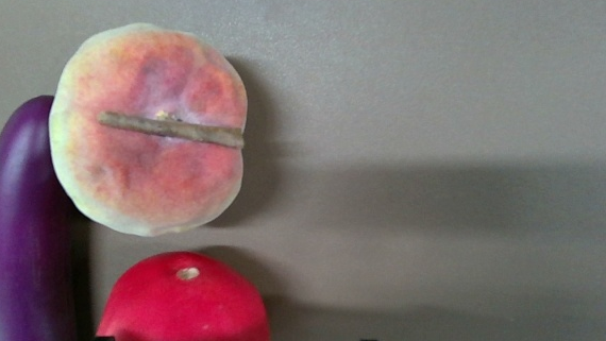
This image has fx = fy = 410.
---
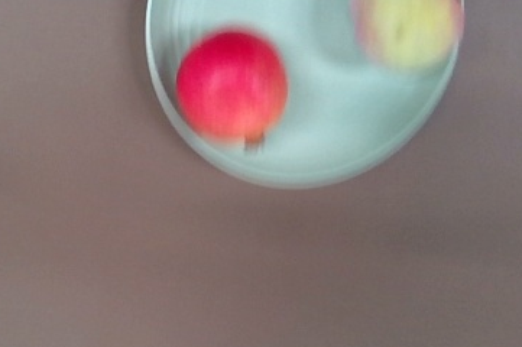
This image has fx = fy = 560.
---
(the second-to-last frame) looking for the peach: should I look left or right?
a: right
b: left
b

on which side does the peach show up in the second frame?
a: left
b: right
b

